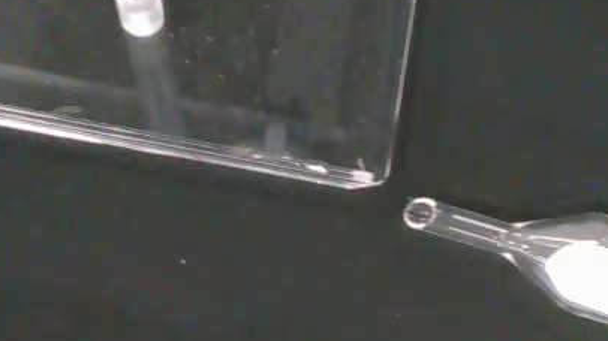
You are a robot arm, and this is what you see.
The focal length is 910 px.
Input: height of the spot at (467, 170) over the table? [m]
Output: Its height is 0.000 metres.
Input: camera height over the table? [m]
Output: It's 0.312 metres up.
